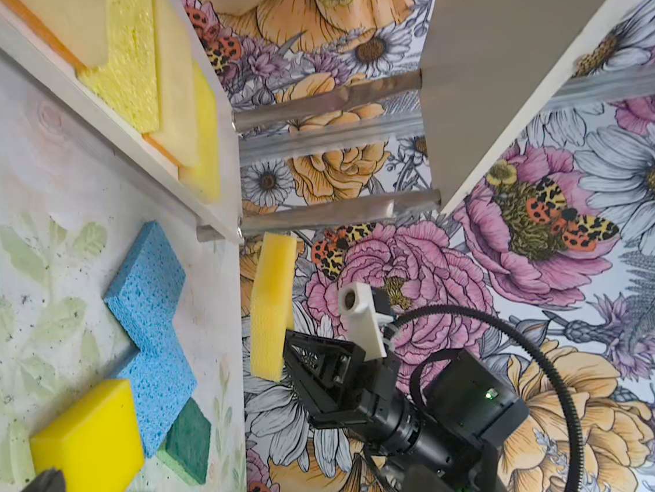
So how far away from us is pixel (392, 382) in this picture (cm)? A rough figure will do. ~36 centimetres
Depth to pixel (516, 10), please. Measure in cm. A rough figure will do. ~32 centimetres
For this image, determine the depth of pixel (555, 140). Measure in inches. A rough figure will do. ~38 inches
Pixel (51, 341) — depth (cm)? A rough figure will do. ~23 centimetres
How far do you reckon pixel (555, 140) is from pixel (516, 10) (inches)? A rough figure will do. ~28 inches
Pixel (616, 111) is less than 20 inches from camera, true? no
